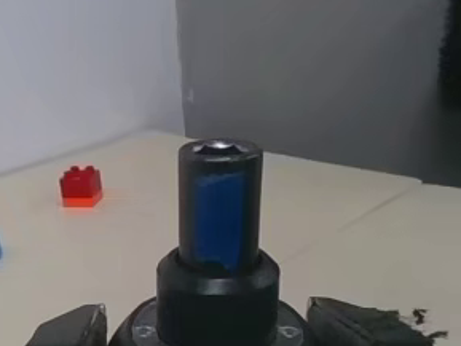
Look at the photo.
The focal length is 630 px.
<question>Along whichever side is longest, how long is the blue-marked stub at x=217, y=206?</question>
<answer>1.1 cm</answer>
